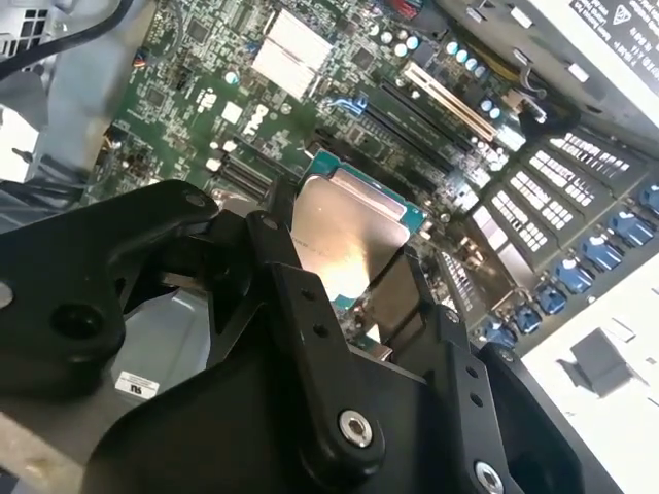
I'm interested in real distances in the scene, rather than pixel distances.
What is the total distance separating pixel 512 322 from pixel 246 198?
22.8 cm

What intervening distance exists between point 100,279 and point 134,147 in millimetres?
295

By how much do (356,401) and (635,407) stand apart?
0.65m

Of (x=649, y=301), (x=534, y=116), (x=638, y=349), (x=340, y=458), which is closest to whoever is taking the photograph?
(x=340, y=458)

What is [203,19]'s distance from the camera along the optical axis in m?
0.28

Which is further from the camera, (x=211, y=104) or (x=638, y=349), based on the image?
(x=638, y=349)

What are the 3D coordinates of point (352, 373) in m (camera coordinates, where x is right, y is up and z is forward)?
(0.004, -0.022, 0.072)

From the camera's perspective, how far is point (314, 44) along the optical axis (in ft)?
0.93

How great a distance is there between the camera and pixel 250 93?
0.30m

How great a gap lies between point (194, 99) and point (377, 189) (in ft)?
0.75

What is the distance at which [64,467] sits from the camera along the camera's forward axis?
5.2 centimetres

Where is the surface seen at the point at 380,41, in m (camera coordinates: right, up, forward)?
(0.037, 0.145, 0.287)

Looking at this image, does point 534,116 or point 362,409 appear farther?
point 534,116

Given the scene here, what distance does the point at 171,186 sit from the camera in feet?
0.34

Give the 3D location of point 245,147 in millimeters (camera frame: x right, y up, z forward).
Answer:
(-67, 79, 326)

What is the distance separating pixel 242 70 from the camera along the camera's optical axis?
0.973ft

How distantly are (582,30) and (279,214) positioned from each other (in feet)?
0.45

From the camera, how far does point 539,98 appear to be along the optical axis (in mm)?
275

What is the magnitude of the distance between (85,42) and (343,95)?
19.6cm

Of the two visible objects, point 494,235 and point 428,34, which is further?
point 494,235

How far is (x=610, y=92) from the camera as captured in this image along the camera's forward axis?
18.0 cm

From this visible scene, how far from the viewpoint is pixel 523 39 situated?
0.20m

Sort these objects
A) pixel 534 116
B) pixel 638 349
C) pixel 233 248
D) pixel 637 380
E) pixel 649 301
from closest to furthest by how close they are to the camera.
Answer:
pixel 233 248, pixel 534 116, pixel 637 380, pixel 649 301, pixel 638 349
